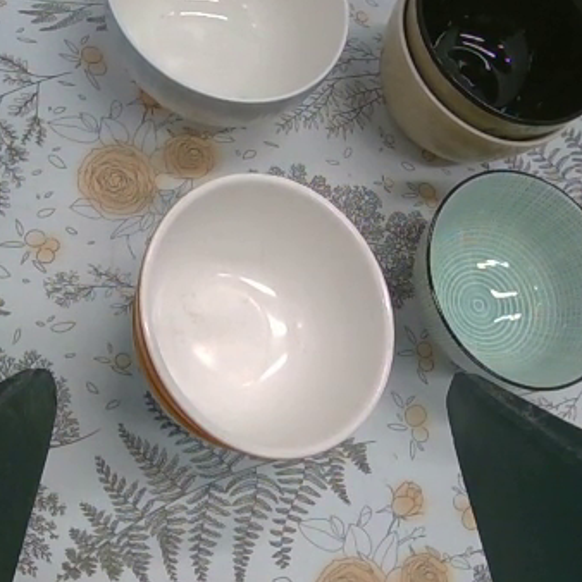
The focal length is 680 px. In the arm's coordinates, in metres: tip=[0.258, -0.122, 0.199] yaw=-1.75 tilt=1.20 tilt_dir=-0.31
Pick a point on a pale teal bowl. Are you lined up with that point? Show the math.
Pale teal bowl: at (517, 283)
Spot straight below the gripper: (131, 454)
Error right in the image ≈ 0.200 m
Error up in the image ≈ 0.096 m
Image right, in the arm's axes = (cos(yaw), sin(yaw)) = (cos(-1.75), sin(-1.75)) = (-0.178, -0.984)
Image up, in the arm's axes = (-sin(yaw), cos(yaw)) = (0.984, -0.178)
Move = error right * image right + error up * image up = 0.200 * (-0.178, -0.984) + 0.096 * (0.984, -0.178) = (0.059, -0.214) m
Target = tip + move = (0.258, -0.122) + (0.059, -0.214) = (0.317, -0.336) m
Distance to move = sqrt(0.059^2 + (-0.214)^2) = 0.222 m
Lined up (within 0.02 m)? 0.222 >= 0.02, so no
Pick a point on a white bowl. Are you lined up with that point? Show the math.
White bowl: at (229, 11)
Spot straight below the gripper: (131, 454)
Error right in the image ≈ 0.033 m
Error up in the image ≈ 0.229 m
Image right, in the arm's axes = (cos(yaw), sin(yaw)) = (cos(-1.75), sin(-1.75)) = (-0.178, -0.984)
Image up, in the arm's axes = (-sin(yaw), cos(yaw)) = (0.984, -0.178)
Move = error right * image right + error up * image up = 0.033 * (-0.178, -0.984) + 0.229 * (0.984, -0.178) = (0.219, -0.073) m
Target = tip + move = (0.258, -0.122) + (0.219, -0.073) = (0.477, -0.195) m
Distance to move = sqrt(0.219^2 + (-0.073)^2) = 0.231 m
Lined up (within 0.02 m)? 0.231 >= 0.02, so no
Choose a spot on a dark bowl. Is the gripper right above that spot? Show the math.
Dark bowl: at (513, 28)
Spot straight below the gripper: (131, 454)
Error right in the image ≈ 0.189 m
Error up in the image ≈ 0.235 m
Image right, in the arm's axes = (cos(yaw), sin(yaw)) = (cos(-1.75), sin(-1.75)) = (-0.178, -0.984)
Image up, in the arm's axes = (-sin(yaw), cos(yaw)) = (0.984, -0.178)
Move = error right * image right + error up * image up = 0.189 * (-0.178, -0.984) + 0.235 * (0.984, -0.178) = (0.198, -0.228) m
Target = tip + move = (0.258, -0.122) + (0.198, -0.228) = (0.456, -0.350) m
Distance to move = sqrt(0.198^2 + (-0.228)^2) = 0.302 m
Lined up (within 0.02 m)? 0.302 >= 0.02, so no
